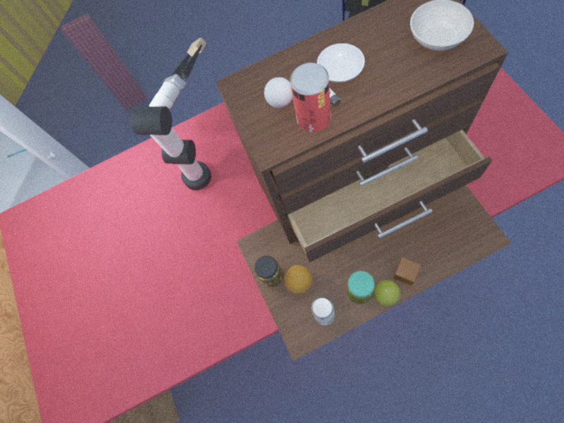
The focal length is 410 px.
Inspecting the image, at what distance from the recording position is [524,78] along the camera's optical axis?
7.751ft

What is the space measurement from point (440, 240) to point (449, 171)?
0.197 m

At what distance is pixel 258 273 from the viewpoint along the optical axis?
3.491 ft

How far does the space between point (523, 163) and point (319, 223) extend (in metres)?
0.635

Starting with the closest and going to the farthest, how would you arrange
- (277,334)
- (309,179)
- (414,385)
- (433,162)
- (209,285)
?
(309,179) < (433,162) < (209,285) < (414,385) < (277,334)

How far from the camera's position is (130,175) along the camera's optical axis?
1.361 metres

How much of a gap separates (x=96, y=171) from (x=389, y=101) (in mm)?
1025

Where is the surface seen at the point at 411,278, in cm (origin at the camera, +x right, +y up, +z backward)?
(33.5, -17.3, -106.8)

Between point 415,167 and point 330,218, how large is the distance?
0.265 meters

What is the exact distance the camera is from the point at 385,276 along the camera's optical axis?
1128mm

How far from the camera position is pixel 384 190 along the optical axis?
1.083 m

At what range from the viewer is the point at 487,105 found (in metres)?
1.278

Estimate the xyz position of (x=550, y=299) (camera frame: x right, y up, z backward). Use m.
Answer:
(1.250, -0.411, -1.917)

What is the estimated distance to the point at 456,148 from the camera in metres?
1.086

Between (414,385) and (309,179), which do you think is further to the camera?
(414,385)

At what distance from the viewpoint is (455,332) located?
1.921 meters

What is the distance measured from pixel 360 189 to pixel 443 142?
10.36 inches

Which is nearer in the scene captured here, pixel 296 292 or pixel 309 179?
pixel 309 179

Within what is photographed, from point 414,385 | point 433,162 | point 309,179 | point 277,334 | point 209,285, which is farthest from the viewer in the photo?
point 277,334

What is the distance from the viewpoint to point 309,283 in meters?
1.099

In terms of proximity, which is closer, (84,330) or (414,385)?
(84,330)

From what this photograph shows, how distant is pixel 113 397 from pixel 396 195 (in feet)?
3.037

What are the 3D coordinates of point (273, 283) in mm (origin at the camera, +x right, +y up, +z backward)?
(-24, -193, -1114)
